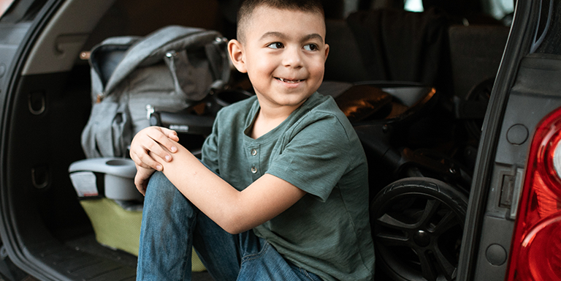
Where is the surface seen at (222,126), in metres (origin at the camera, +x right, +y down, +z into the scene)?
(-0.14, -0.03, 1.61)

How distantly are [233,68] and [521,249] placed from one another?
5.08 feet

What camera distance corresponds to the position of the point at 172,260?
1.45 meters

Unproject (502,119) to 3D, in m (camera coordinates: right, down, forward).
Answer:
(0.35, -0.03, 1.08)

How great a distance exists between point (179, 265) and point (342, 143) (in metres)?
0.45

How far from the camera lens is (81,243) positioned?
6.96ft

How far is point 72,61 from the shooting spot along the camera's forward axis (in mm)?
2183

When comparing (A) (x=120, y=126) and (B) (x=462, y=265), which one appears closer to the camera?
(B) (x=462, y=265)

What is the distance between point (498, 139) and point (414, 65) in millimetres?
1569

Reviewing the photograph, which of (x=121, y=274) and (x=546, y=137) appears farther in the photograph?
(x=121, y=274)

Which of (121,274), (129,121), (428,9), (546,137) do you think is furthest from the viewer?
(428,9)

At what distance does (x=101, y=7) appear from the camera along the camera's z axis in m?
2.15

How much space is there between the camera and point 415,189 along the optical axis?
1.50 m

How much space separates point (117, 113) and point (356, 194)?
3.11 feet

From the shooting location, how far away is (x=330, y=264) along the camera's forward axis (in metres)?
1.46

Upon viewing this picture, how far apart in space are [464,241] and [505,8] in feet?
11.7

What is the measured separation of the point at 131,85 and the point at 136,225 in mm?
481

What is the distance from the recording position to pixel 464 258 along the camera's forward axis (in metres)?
1.12

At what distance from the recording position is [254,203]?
135cm

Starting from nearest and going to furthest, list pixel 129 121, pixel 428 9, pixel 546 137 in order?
1. pixel 546 137
2. pixel 129 121
3. pixel 428 9

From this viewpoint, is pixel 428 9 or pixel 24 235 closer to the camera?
pixel 24 235

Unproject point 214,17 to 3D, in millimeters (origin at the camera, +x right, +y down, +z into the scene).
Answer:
(-306, -564, 3094)

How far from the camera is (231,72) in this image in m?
2.39
